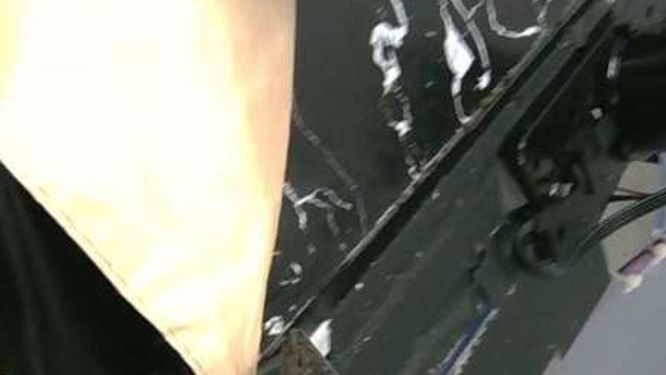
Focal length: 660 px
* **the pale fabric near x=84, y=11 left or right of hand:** left
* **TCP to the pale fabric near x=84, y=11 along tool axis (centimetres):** 5.2
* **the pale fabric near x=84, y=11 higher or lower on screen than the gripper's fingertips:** higher
